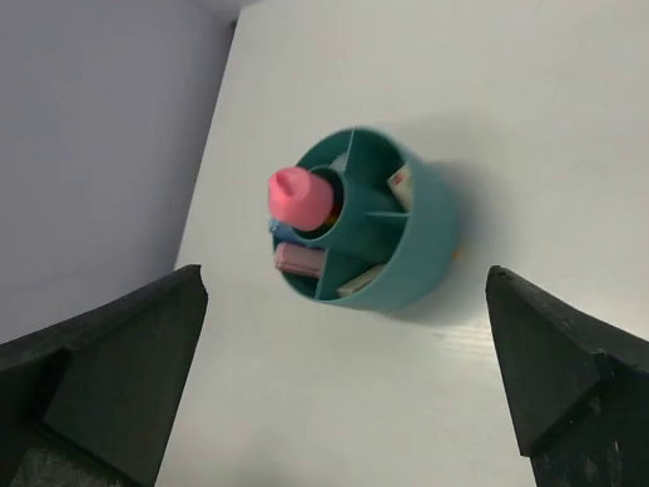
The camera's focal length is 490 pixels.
Determine whether the pink glue stick at [300, 195] is wider than 3 cm.

yes

how far away is the organiser from the camera in this shot

approx. 39.1 cm

What's the distance to the pink glue stick at [300, 195] from the camera position?

approx. 34.7 cm

